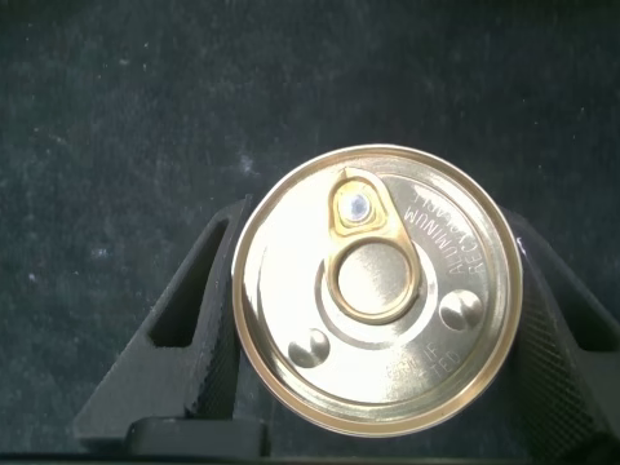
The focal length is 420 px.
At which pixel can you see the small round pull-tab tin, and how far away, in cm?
(380, 304), 9.3 cm

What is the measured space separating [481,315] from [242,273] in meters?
0.055

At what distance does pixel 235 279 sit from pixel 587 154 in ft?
0.360

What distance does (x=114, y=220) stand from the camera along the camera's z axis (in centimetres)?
13.5

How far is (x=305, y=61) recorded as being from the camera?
12.7 cm

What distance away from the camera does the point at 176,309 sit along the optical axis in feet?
0.304

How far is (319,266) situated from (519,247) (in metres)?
0.049

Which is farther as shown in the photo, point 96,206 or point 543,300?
point 96,206

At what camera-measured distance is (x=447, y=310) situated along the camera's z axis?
0.092m

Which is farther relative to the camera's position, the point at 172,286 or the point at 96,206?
the point at 96,206

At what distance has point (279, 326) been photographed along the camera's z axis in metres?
0.095

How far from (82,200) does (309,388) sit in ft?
0.308

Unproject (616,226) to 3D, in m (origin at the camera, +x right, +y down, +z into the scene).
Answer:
(0.094, -0.002, 0.122)

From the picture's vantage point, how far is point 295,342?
9.4cm

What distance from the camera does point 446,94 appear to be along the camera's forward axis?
124 mm

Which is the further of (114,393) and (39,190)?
(39,190)

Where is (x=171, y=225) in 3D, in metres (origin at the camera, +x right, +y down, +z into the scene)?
(-0.043, -0.002, 0.133)

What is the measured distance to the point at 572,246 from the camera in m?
0.124
